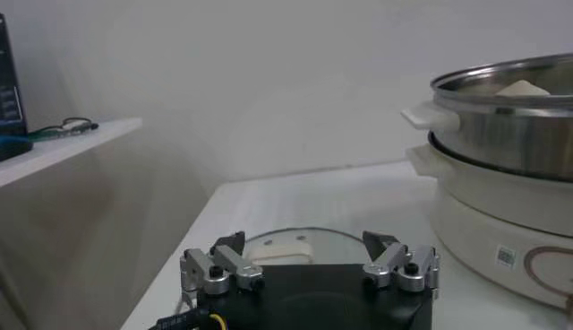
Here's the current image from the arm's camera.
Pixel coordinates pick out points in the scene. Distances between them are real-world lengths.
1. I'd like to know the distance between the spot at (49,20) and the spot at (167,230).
Around 577 millimetres
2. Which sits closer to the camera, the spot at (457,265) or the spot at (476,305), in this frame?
The spot at (476,305)
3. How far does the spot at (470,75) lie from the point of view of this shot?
Around 433 millimetres
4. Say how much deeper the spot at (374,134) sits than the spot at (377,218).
Around 192 millimetres
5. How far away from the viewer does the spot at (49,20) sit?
Around 660 millimetres
